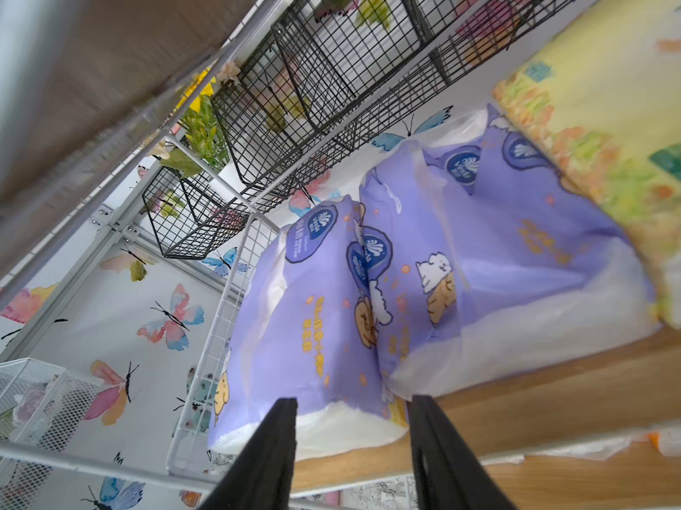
> With depth held fixed, what translation aligns the gripper with the pale yellow tissue pack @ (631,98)? (Unit: millimetres)
94 right, then 88 up
> The pale yellow tissue pack — how far ahead of the fingertips along the approach axis? (Unit: millimetres)
44
